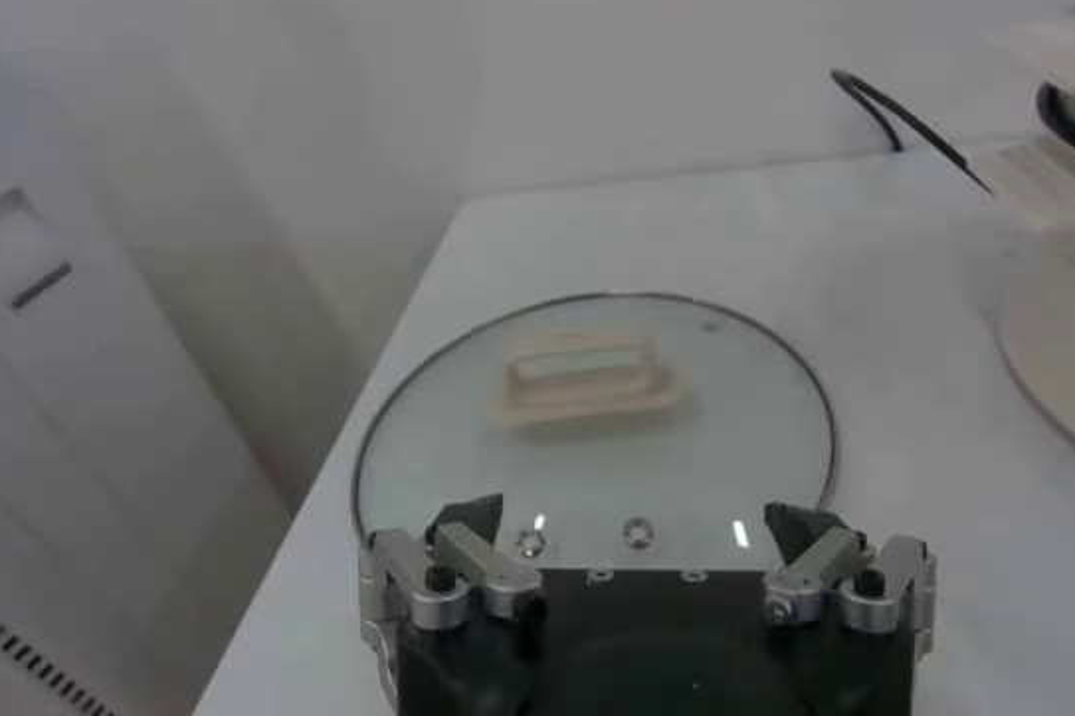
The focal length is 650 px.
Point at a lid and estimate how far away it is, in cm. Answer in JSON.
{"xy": [622, 408], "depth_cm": 36.3}
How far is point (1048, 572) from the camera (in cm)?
29.0
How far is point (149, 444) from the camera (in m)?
0.614
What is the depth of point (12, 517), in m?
0.492
